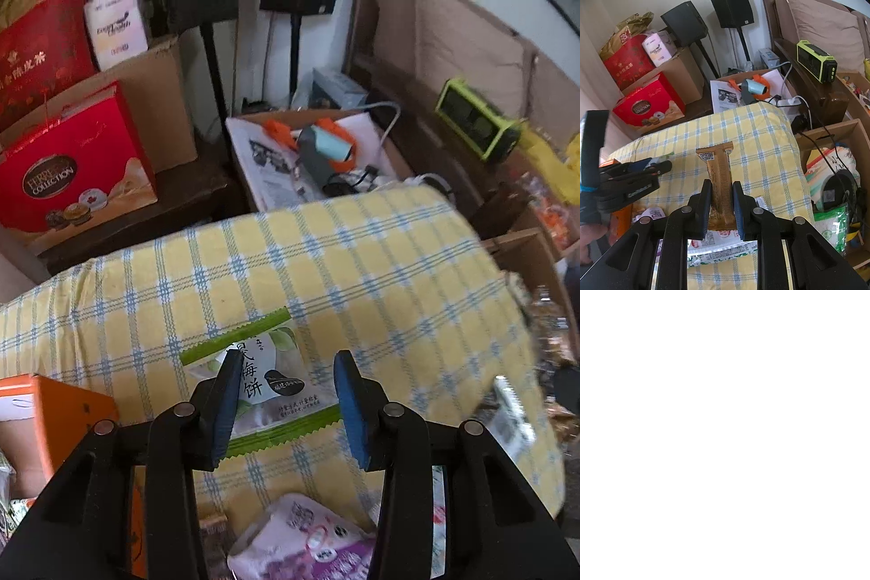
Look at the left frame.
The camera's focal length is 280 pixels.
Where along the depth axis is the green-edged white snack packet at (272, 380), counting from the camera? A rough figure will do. 111mm
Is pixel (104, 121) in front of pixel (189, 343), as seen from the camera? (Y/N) N
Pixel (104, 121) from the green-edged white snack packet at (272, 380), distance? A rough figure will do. 416mm
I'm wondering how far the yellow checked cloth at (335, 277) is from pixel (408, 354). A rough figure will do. 77mm
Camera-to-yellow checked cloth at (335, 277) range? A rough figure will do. 200mm
